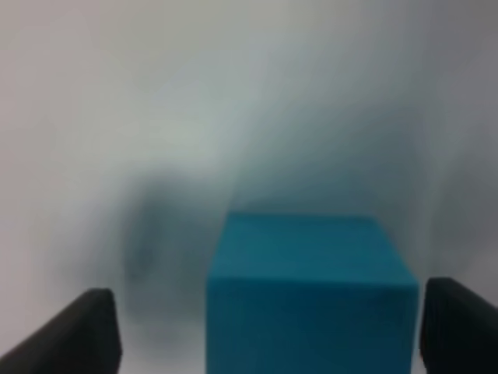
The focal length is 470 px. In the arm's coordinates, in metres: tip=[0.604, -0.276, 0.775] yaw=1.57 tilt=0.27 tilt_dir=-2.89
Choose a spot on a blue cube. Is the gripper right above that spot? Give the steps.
Blue cube: at (311, 295)
Going straight down, the gripper lands at: (260, 305)
Gap right in the image ~ 0.011 m
Gap up in the image ~ 0.010 m
Image right, in the arm's axes = (cos(yaw), sin(yaw)) = (cos(1.57), sin(1.57)) = (0.001, 1.000)
Image up, in the arm's axes = (-sin(yaw), cos(yaw)) = (-1.000, 0.001)
Move = gap right * image right + gap up * image up = 0.011 * (0.001, 1.000) + 0.010 * (-1.000, 0.001) = (-0.010, 0.011) m
Goal = tip + move = (0.604, -0.276) + (-0.010, 0.011) = (0.594, -0.265) m
Length of the move = sqrt((-0.010)**2 + 0.011**2) = 0.015 m
Lined up (within 0.02 m)? 0.015 < 0.02, so yes
